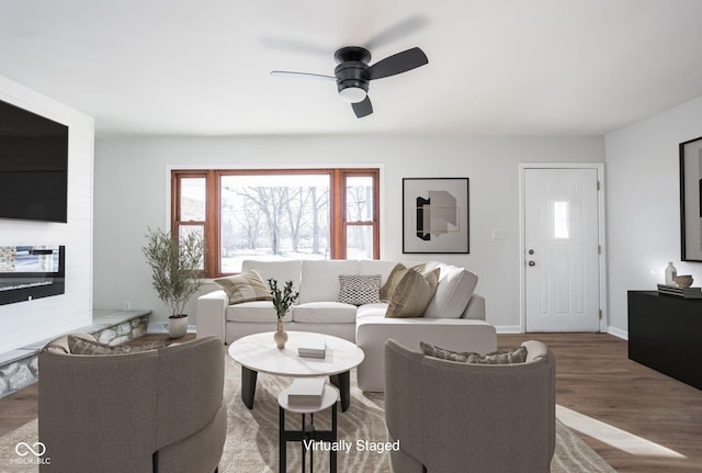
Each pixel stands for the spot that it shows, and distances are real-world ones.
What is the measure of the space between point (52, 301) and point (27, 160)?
1.33 meters

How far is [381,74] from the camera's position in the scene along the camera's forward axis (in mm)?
2469

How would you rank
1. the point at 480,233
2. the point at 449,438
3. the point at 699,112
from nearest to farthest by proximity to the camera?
the point at 449,438 → the point at 699,112 → the point at 480,233

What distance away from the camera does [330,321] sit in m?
3.70

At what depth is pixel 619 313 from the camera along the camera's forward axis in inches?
175

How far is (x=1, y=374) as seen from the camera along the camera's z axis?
270 centimetres

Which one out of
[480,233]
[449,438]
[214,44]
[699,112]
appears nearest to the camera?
[449,438]

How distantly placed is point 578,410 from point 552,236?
2.63m

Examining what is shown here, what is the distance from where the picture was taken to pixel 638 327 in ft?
11.6

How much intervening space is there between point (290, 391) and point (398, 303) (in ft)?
4.66

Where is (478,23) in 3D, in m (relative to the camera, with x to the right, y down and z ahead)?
(0.79, -1.32, 2.29)

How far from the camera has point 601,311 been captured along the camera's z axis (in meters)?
4.63

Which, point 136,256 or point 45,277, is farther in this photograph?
point 136,256

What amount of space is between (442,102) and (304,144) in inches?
75.0

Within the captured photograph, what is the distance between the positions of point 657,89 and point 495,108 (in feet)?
4.41

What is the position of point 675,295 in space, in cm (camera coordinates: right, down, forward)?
(286, 52, 327)

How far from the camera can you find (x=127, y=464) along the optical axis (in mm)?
1248

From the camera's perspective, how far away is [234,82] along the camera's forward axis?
3141mm

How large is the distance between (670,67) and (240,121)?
3.94 meters

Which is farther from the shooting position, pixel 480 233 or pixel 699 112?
pixel 480 233

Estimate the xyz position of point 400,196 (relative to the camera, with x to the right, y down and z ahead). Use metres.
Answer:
(0.64, -0.51, 4.73)

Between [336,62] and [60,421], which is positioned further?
[336,62]

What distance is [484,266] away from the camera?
15.4 ft
